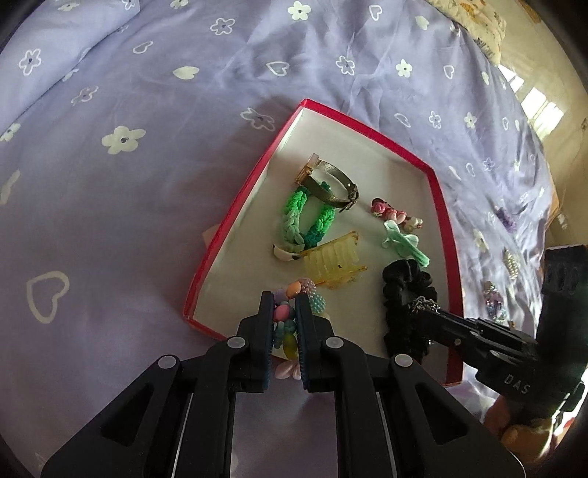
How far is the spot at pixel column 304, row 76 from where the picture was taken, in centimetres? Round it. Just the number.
29
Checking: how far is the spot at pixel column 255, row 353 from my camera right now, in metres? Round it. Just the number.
0.07
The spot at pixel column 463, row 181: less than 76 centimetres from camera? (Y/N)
Y
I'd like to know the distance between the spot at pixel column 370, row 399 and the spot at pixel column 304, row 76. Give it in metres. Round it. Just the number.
0.39
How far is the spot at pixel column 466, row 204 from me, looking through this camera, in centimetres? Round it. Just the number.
30
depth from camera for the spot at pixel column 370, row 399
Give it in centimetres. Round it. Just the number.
5
